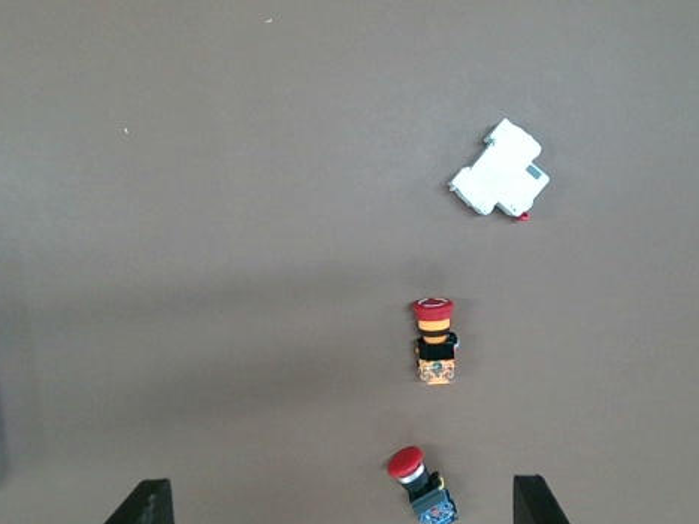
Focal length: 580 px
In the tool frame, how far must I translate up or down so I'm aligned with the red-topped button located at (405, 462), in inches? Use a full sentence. In the tool frame, the vertical correction needed to align with the red-topped button located at (405, 462) is 6.4 inches down.
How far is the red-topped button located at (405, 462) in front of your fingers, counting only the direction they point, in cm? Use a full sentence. To be level with the red-topped button located at (405, 462), the gripper must still advance 37.5 centimetres.
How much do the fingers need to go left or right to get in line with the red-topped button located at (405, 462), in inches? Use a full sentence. Relative to the jaws, the side-to-side position of the red-topped button located at (405, 462) is 1.5 inches right.
